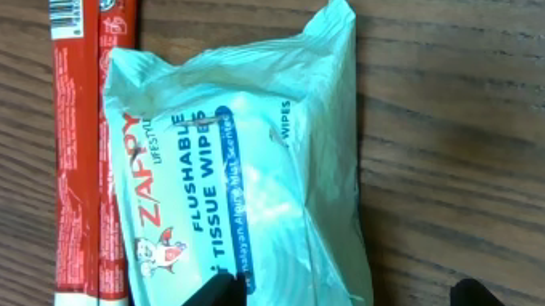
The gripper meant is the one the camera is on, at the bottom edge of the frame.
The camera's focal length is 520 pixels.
<question>For the next grasp on the red stick pack near column 85, row 116, shift left or shift right?</question>
<answer>Left.</answer>
<question>After a 5in push forward along its pointing axis, is the end effector still shy of the red stick pack near column 85, row 116? Answer yes or no.</question>
<answer>No.</answer>
